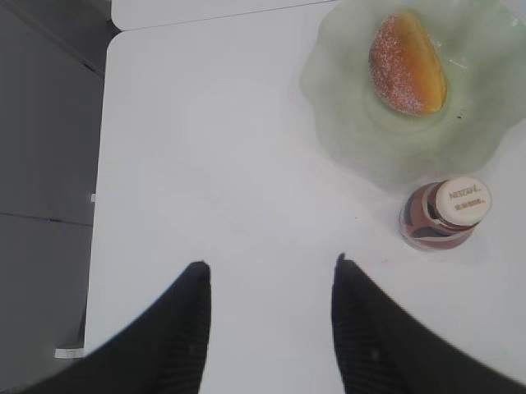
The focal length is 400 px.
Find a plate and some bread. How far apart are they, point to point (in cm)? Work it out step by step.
Plate: at (477, 37), depth ≈ 41.4 cm
Bread: at (404, 63), depth ≈ 39.5 cm
Difference across the image ≈ 8.6 cm
Depth difference = 41.4 - 39.5 = 1.9 cm
Straight-line distance = √(difference across the image² + depth difference²) = √(8.6² + 1.9²) = 8.8 cm
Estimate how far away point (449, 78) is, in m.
0.440
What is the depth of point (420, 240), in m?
0.349
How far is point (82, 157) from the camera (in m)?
1.144
